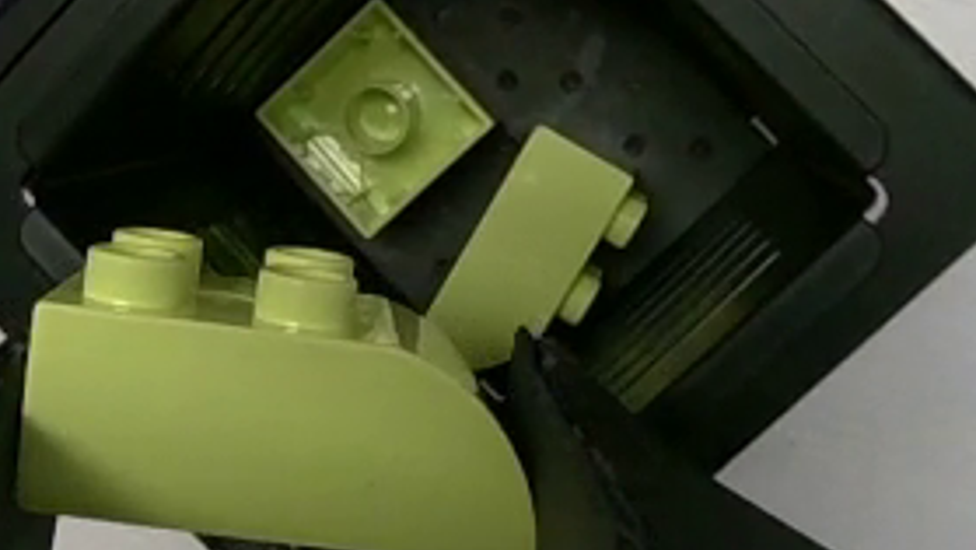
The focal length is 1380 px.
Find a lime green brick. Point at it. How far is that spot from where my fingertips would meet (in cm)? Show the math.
Where the fingertips would meet: pixel (289, 366), depth ≈ 14.9 cm
Lime green brick: pixel (372, 120), depth ≈ 25.2 cm
Forward = object depth - fingertip depth = 25.2 - 14.9 = 10.3 cm
Right of the fingertips ≈ 1.1 cm
Down from the fingertips ≈ -3.3 cm
Distance = √(forward² + right² + down²) = √(10.3² + 1.1² + (-3.3)²) = 10.9 cm
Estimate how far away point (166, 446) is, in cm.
12.2
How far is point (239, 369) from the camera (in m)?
0.122
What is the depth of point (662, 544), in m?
0.089
